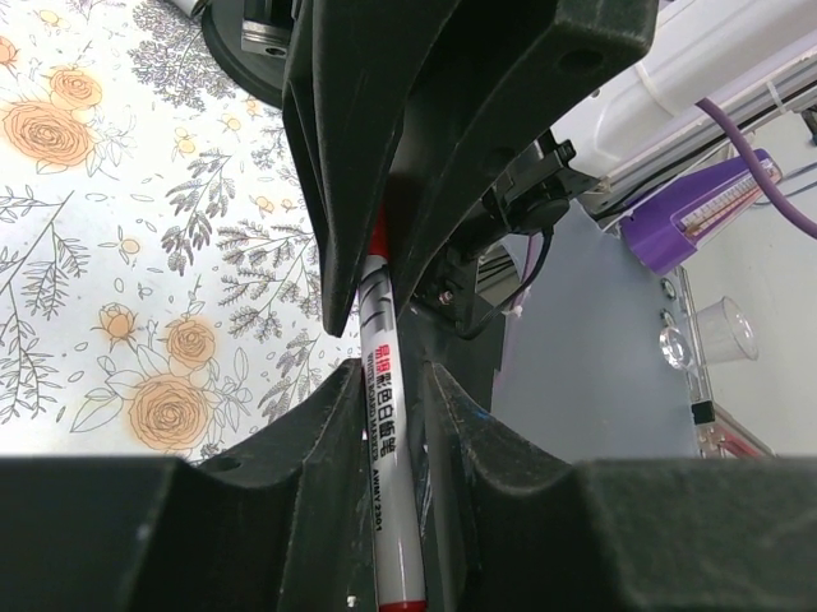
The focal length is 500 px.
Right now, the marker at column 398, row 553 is 5.6 cm from the gripper tips.
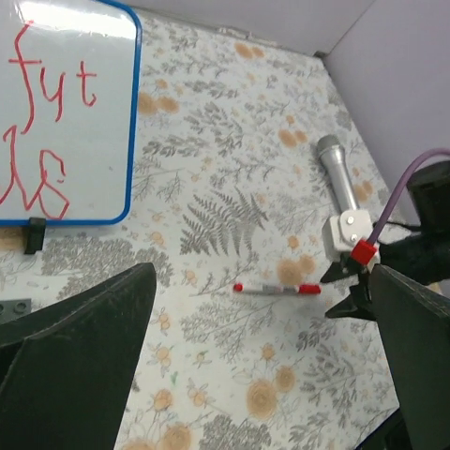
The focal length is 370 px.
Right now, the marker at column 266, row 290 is 34.3 cm from the gripper tips.
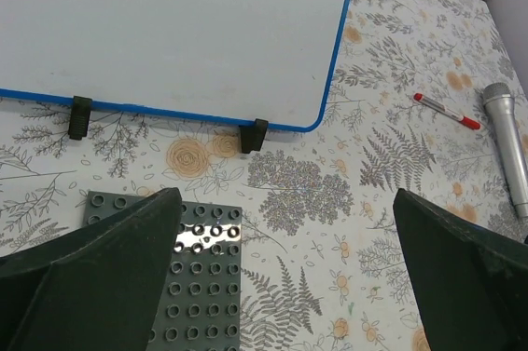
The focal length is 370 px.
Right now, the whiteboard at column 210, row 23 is 21.8 cm from the gripper tips.
